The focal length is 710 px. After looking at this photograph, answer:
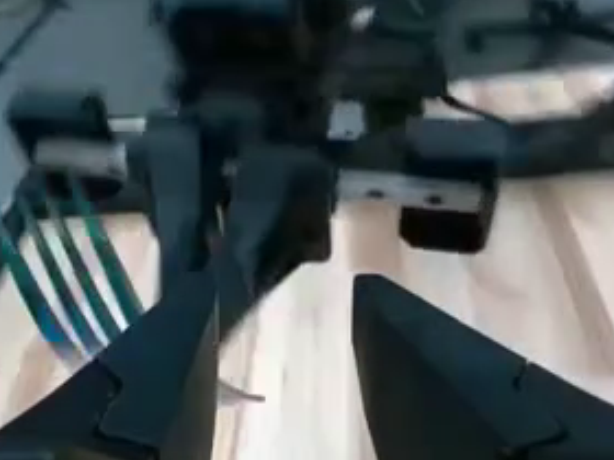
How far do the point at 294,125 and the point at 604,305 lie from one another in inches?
13.49

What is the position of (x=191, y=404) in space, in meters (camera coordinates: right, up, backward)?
(-0.012, -0.018, -0.074)

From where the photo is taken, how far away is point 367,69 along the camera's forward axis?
56.3cm

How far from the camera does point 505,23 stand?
2619 mm

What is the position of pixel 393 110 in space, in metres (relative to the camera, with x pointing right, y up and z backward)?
(0.070, 0.100, -0.597)

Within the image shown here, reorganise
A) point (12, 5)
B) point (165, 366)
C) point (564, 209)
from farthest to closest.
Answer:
point (12, 5) > point (564, 209) > point (165, 366)

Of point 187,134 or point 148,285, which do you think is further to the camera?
point 148,285

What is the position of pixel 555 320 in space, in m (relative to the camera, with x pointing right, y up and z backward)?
(0.166, -0.060, -0.508)

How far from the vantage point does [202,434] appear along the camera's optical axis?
0.282ft

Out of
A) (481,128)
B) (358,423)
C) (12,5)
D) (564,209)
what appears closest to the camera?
(481,128)

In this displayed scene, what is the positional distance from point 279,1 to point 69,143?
0.341ft

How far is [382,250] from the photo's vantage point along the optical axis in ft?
1.919

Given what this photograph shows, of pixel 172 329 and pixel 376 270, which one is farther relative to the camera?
pixel 376 270

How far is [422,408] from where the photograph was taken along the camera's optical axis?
0.266ft

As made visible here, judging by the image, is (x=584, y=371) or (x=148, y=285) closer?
(x=584, y=371)

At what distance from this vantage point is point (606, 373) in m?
0.470

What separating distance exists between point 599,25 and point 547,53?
0.684 feet

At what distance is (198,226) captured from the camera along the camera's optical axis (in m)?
0.235

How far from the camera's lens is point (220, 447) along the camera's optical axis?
0.456m

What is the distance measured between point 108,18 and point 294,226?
11.579 feet

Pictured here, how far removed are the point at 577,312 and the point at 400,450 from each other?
0.456 m

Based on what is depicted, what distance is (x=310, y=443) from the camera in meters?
0.451

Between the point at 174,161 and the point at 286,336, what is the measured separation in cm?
30.4
